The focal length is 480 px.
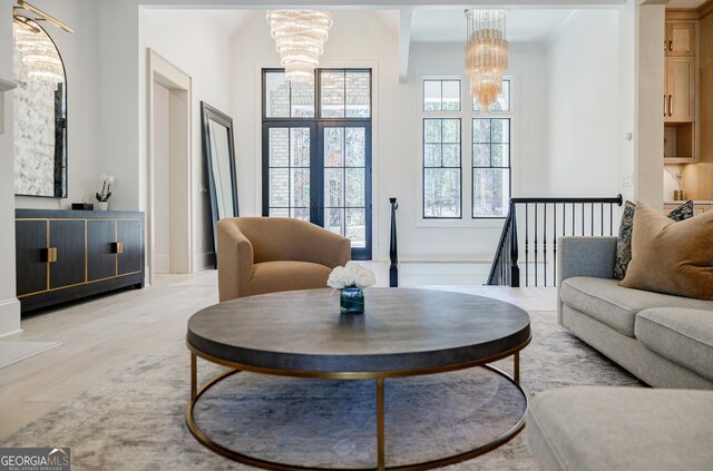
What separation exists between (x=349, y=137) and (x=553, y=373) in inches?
253

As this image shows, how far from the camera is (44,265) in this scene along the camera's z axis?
145 inches

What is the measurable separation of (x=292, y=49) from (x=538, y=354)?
4.59 metres

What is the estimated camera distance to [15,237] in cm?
323

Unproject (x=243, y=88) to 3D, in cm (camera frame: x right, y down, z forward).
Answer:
(-190, -248, 814)

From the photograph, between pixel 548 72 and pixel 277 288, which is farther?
pixel 548 72

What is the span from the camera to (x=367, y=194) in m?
8.18

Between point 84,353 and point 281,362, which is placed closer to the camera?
point 281,362

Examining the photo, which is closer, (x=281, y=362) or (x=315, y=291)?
(x=281, y=362)

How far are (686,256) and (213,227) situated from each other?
605 cm

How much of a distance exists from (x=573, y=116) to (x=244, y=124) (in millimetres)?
5158

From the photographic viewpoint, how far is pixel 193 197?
6555 millimetres

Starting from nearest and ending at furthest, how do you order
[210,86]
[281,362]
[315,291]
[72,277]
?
[281,362] → [315,291] → [72,277] → [210,86]

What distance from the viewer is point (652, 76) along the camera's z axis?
4.57m

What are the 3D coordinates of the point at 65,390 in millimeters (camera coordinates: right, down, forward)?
(-1239, 659, 2057)

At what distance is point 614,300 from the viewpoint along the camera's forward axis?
223 cm

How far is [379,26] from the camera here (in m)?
8.02

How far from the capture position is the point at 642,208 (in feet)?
8.36

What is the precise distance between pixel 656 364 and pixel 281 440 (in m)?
1.47

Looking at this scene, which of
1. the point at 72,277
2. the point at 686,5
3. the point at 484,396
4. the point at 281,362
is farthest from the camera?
the point at 686,5

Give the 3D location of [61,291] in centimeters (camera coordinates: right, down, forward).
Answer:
(-236, 45, 388)

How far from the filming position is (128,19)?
5.05 metres

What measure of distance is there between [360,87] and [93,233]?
5.19 meters
